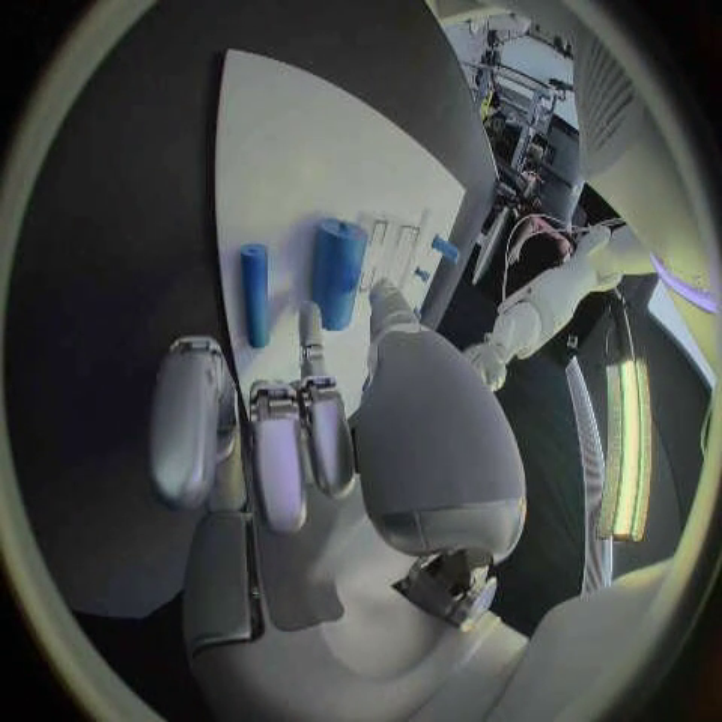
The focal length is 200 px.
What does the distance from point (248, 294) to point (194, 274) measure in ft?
0.100

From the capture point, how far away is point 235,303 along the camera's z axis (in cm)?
10.3

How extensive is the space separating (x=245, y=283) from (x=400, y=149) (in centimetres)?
15.4

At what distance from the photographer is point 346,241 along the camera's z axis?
10.9 cm

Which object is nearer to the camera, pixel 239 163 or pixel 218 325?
pixel 239 163

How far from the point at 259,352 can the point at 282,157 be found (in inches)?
4.08

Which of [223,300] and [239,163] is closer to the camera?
[239,163]

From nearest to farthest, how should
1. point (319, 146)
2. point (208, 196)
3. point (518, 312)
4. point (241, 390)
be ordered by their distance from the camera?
point (208, 196) → point (319, 146) → point (241, 390) → point (518, 312)

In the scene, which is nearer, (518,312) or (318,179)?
(318,179)

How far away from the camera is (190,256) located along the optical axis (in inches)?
2.88

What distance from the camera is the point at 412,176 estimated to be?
166mm

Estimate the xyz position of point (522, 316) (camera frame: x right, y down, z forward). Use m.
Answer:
(0.349, -0.072, 0.333)

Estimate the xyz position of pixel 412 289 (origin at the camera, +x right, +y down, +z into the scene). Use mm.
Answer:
(92, -90, 309)

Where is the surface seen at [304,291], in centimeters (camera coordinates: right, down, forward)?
(-3.8, -4.1, 14.4)

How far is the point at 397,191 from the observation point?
163 millimetres

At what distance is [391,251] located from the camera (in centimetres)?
18.2

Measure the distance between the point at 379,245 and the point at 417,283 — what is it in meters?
0.173

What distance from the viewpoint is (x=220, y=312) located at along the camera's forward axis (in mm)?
102

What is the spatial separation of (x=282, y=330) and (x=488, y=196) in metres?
0.653

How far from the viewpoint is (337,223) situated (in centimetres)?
12.0

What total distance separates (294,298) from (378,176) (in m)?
0.103

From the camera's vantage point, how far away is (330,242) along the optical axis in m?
0.111

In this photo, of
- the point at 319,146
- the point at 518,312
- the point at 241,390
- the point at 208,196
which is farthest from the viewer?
the point at 518,312
